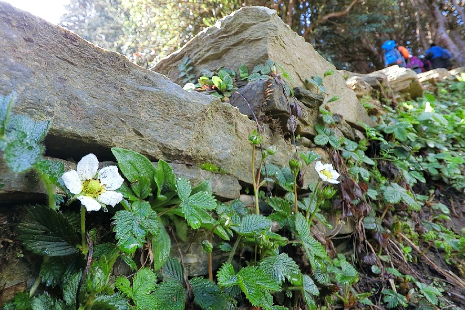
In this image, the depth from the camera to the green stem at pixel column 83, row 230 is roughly 14.9 cm.
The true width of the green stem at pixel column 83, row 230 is 0.2 cm.
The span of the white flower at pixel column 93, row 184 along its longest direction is 2.7 cm.
